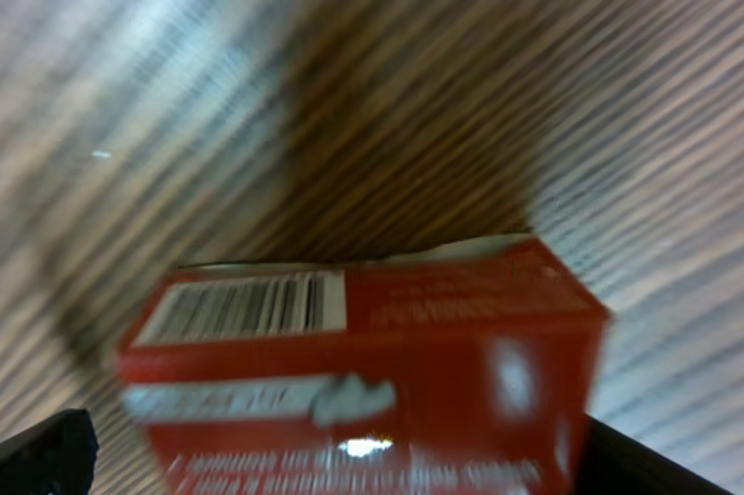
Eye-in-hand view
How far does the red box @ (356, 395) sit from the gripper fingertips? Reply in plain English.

The Euclidean distance from the gripper fingertips to the red box @ (356, 395) is 0.032 meters.

